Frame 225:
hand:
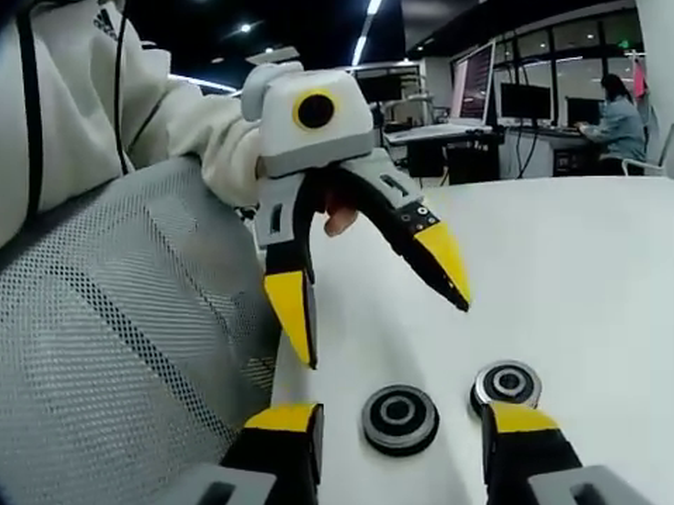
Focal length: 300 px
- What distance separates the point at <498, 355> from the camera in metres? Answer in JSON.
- {"estimate_m": 0.182}
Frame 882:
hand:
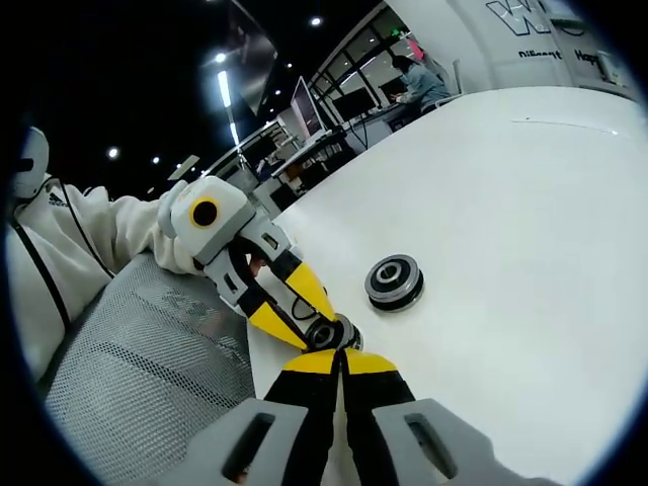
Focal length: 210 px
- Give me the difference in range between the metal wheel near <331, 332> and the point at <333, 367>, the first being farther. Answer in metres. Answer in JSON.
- {"estimate_m": 0.049}
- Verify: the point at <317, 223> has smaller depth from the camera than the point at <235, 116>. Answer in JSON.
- {"estimate": true}
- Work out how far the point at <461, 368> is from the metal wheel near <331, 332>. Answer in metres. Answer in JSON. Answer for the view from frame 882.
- {"estimate_m": 0.086}
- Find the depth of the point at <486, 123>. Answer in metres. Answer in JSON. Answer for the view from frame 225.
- {"estimate_m": 0.630}
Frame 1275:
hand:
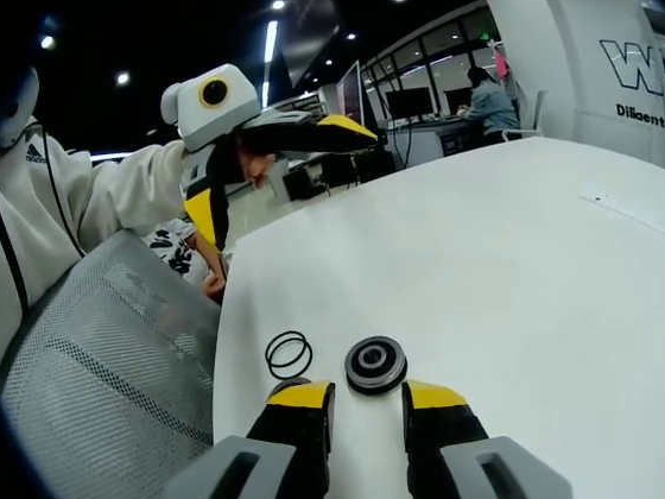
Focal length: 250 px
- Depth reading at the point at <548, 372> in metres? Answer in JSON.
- {"estimate_m": 0.103}
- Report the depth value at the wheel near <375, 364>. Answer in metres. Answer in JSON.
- {"estimate_m": 0.149}
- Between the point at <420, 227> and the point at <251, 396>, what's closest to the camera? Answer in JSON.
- {"estimate": "point at <251, 396>"}
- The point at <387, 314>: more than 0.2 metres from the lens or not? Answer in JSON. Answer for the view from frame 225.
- {"estimate": true}
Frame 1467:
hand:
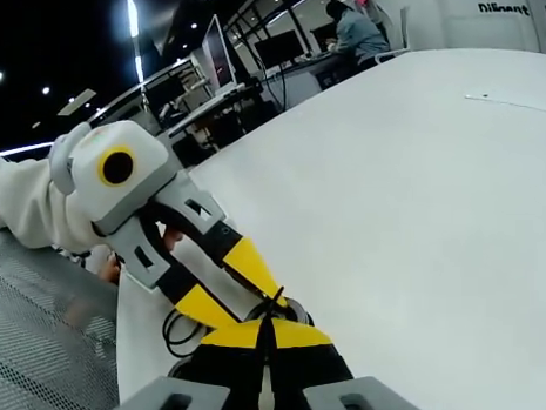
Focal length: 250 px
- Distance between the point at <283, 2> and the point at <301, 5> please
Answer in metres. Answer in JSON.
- {"estimate_m": 0.351}
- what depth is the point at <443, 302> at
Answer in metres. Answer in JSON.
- {"estimate_m": 0.110}
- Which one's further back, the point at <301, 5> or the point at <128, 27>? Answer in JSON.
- {"estimate": "point at <301, 5>"}
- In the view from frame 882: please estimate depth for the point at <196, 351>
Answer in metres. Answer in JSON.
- {"estimate_m": 0.177}
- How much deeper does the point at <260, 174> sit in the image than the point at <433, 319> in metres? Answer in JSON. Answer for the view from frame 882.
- {"estimate_m": 3.528}
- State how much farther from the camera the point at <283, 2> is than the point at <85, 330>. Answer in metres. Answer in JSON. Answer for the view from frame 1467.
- {"estimate_m": 3.015}
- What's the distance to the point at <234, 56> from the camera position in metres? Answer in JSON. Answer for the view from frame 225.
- {"estimate_m": 3.848}
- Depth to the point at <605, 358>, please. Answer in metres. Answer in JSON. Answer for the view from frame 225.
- {"estimate_m": 0.140}
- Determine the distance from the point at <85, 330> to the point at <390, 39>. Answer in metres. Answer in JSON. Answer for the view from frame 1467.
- {"estimate_m": 2.653}
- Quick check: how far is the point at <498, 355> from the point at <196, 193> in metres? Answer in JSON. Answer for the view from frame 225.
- {"estimate_m": 0.308}
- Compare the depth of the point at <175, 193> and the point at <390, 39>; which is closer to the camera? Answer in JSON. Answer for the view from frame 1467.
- {"estimate": "point at <175, 193>"}
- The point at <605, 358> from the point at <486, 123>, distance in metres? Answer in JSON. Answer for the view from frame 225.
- {"estimate_m": 0.661}
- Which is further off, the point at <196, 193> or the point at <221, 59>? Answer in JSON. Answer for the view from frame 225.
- {"estimate": "point at <221, 59>"}
